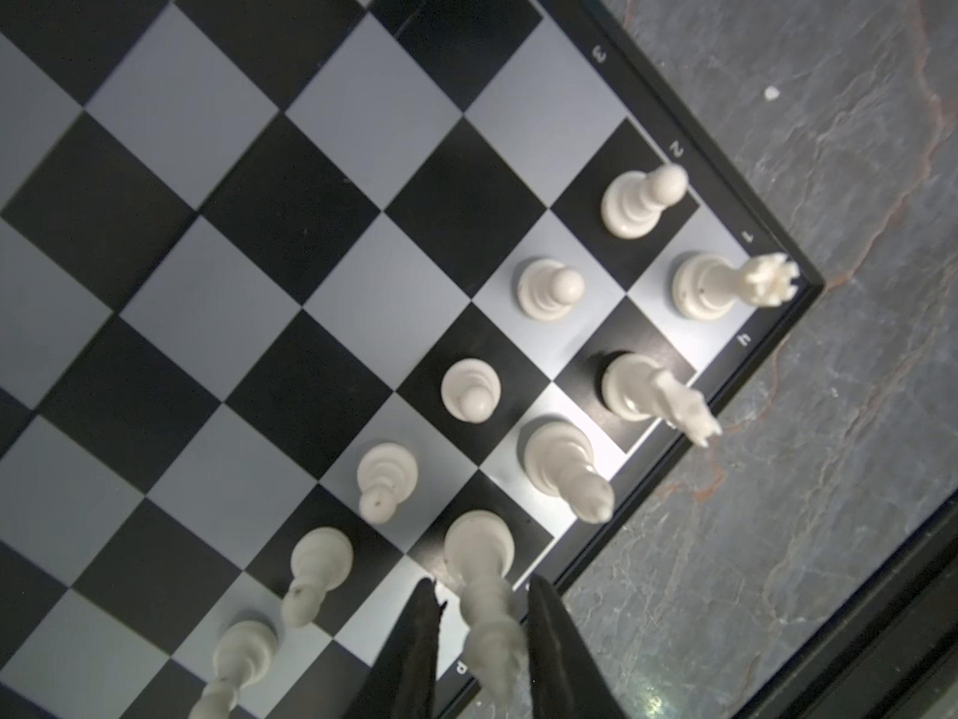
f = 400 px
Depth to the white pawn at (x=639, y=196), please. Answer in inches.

3.9 in.

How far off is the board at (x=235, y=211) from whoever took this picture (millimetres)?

101 mm.

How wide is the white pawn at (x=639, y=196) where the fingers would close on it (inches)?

0.9 in.

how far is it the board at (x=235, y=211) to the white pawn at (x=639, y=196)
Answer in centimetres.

10.1 cm.

